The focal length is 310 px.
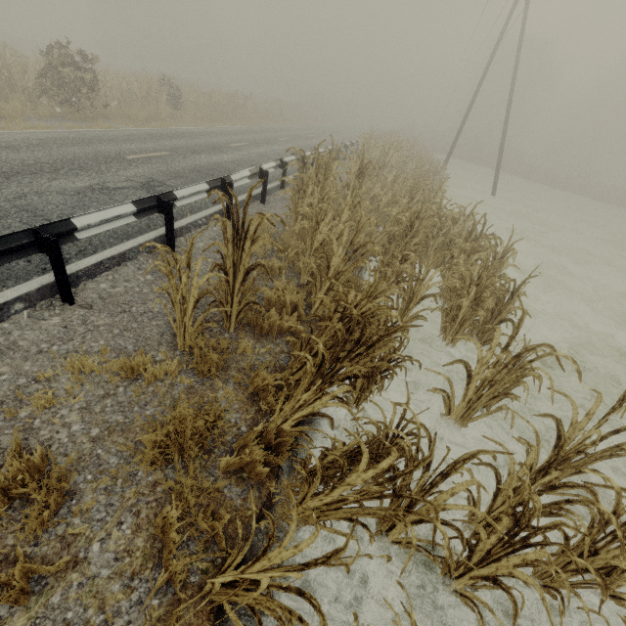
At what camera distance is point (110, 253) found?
4.94m

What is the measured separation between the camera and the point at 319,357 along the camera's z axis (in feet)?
8.91

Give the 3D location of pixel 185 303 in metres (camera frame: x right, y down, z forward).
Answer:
(-1.29, -0.09, 3.17)

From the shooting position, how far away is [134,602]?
2016mm

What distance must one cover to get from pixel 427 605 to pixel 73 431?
11.3 feet

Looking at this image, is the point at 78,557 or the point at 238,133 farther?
the point at 238,133

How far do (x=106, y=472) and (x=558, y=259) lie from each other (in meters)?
16.5

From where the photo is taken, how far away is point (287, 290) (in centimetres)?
514

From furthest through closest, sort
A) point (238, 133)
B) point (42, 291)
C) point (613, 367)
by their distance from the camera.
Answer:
point (238, 133) > point (613, 367) > point (42, 291)

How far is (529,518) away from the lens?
206 centimetres

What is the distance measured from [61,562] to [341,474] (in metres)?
1.94

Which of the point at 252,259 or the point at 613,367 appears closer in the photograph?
the point at 252,259

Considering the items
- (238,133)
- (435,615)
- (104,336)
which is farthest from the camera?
(238,133)

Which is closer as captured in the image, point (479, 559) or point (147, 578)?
point (147, 578)

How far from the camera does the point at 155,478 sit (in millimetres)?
2600

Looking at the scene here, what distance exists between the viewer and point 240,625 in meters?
1.83

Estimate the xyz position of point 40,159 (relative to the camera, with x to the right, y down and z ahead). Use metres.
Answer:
(-6.42, -3.60, 7.37)

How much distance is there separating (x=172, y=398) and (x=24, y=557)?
146 centimetres

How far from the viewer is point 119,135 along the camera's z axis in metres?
11.3

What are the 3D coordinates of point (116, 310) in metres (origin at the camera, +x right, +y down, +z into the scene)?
(-2.60, -0.03, 4.14)
